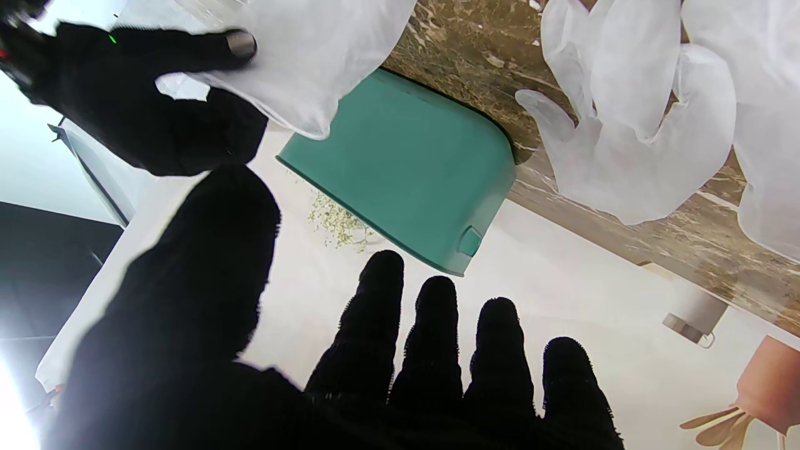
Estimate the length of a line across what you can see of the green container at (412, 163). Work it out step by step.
Actual span ≈ 14.6 cm
Edges: (365, 223), (444, 96)
Apparent span = √((444 − 365)² + (223 − 96)²) = 150 px
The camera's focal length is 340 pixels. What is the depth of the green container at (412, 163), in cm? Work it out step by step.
Distance from the camera = focal length × actual span / apparent span = 340 × 14.6 / 150 = 33.1 cm
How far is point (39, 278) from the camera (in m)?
2.437
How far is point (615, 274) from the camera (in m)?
0.535
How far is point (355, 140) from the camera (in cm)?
35.4
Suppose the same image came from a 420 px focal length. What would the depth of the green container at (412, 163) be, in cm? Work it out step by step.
Distance from the camera = focal length × actual span / apparent span = 420 × 14.6 / 150 = 40.9 cm
